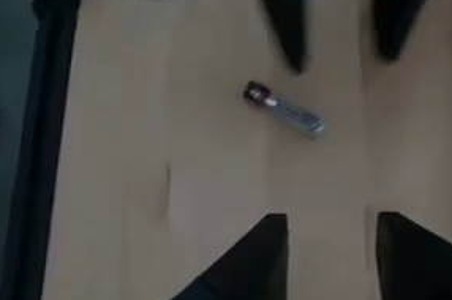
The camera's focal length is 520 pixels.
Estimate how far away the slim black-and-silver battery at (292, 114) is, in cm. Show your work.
Actual size ≈ 4.3 cm
Endpoints: (247, 88), (323, 132)
Size in the image = √((323 - 247)² + (132 - 88)²) = 88 px
Depth = focal length · actual size / size in the image = 520 · 4.3 / 88 = 25.4 cm
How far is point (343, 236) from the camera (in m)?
0.237
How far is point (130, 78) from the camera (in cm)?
26.2
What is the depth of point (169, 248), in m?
0.239
